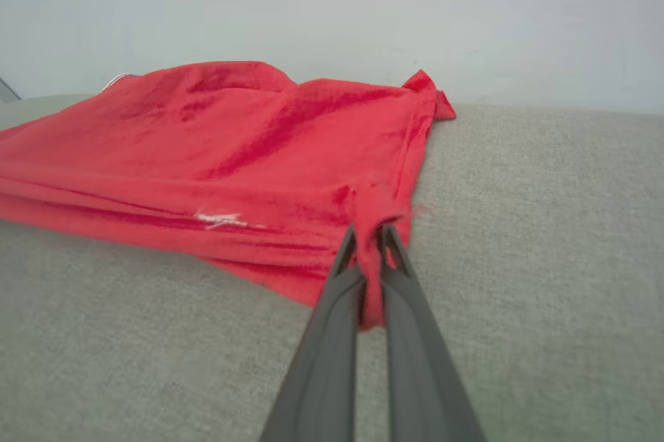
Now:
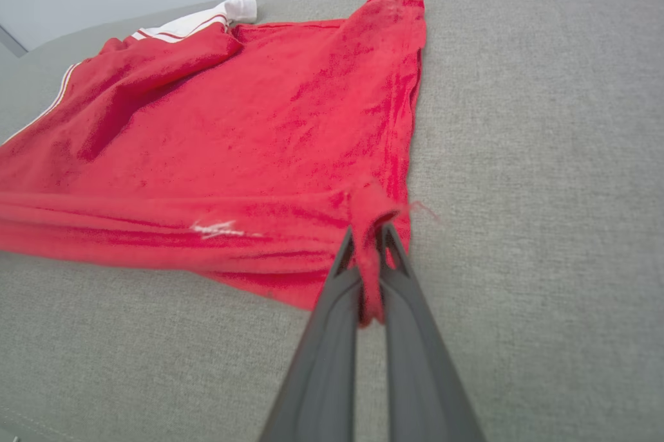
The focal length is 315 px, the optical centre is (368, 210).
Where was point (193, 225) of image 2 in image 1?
moved
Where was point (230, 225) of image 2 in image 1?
moved
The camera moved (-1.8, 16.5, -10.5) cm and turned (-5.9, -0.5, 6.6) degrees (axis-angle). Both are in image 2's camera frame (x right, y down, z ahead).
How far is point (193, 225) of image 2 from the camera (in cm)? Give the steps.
Match in image 1: it moved, so can't triangulate
Depth ≈ 17.9 cm
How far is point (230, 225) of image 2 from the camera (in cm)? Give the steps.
Match in image 1: it moved, so can't triangulate
Depth ≈ 17.4 cm
